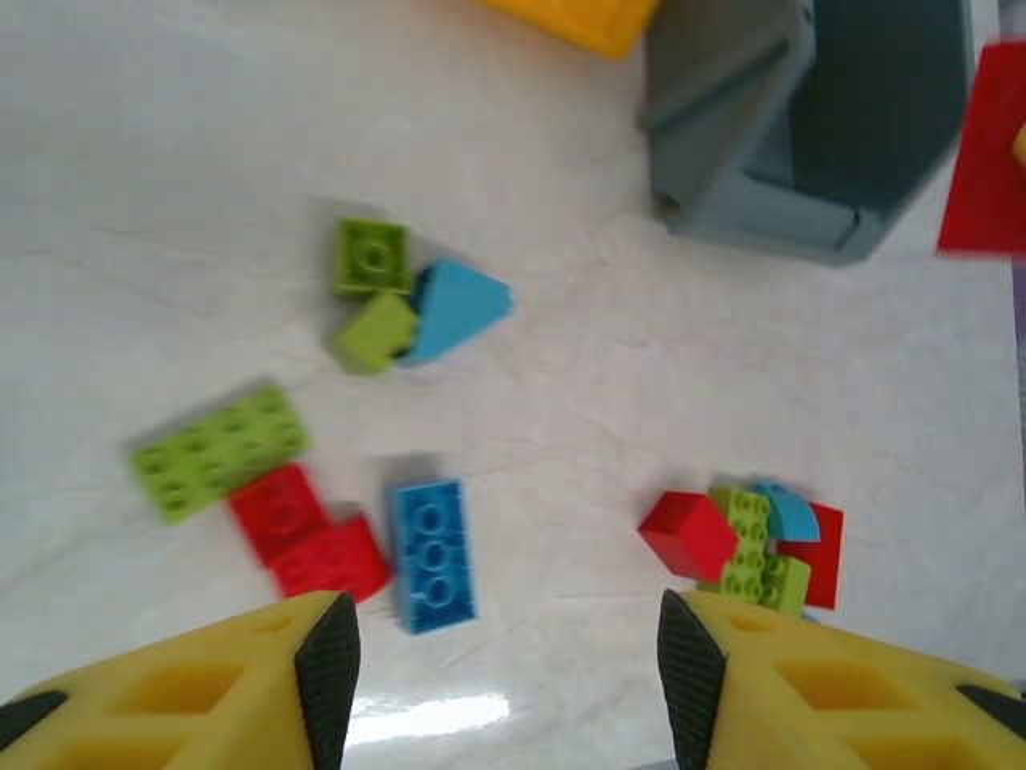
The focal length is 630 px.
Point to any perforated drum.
I'd need a view that shows the perforated drum, and this one doesn't.
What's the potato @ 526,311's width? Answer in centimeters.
I can't tell, because I don't see any potato.
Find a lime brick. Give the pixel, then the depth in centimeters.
220,451, 25.2 cm
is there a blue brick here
Yes.
